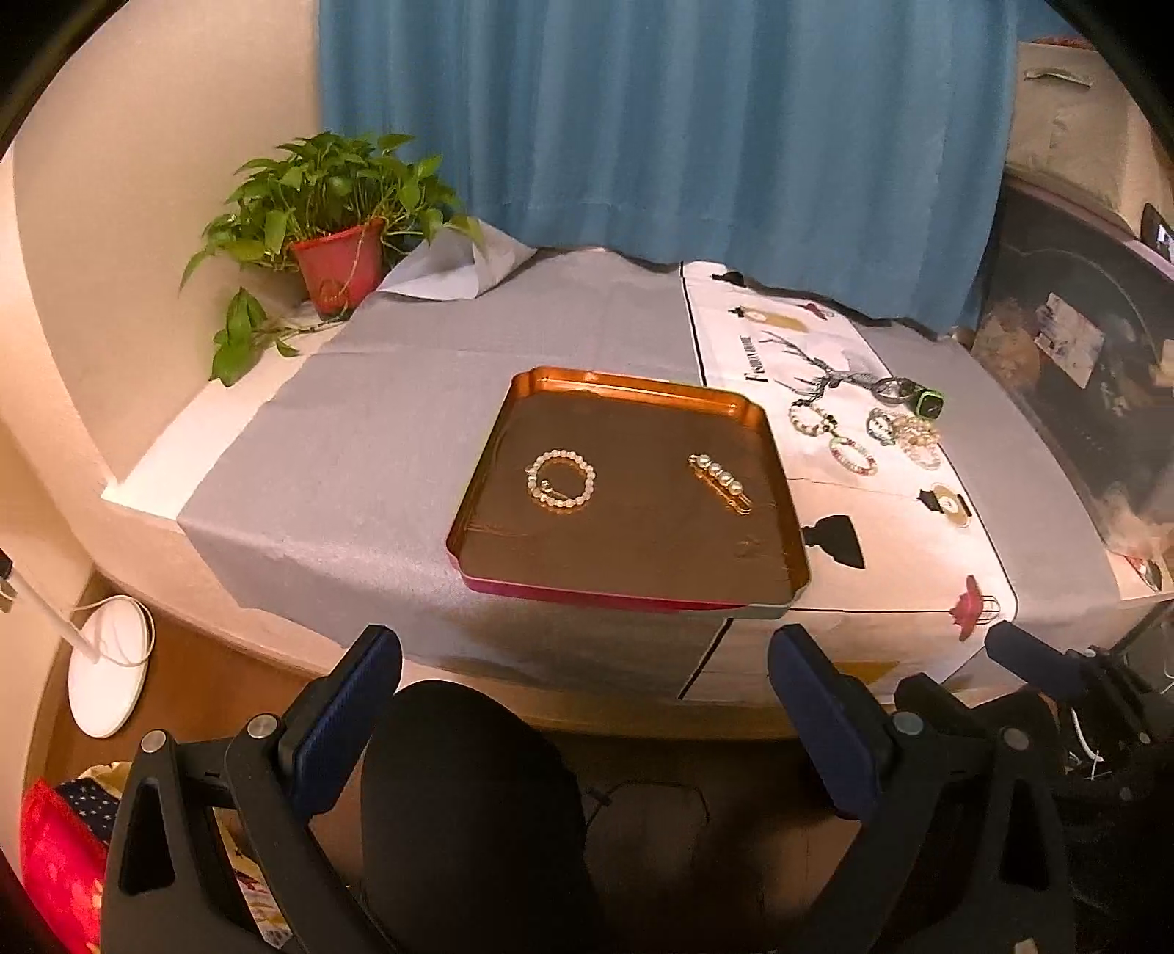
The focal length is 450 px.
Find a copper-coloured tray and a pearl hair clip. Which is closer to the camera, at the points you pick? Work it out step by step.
Copper-coloured tray: at (507, 434), depth ≈ 40.3 cm
Pearl hair clip: at (721, 481), depth ≈ 36.6 cm
Comparison: 36.6 < 40.3
Closer to the camera: pearl hair clip
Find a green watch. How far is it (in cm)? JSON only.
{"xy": [929, 402], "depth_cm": 46.2}
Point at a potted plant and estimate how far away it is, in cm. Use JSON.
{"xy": [338, 221], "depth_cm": 49.8}
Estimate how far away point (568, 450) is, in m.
0.392
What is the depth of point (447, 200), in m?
0.530
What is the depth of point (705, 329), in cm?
58.3
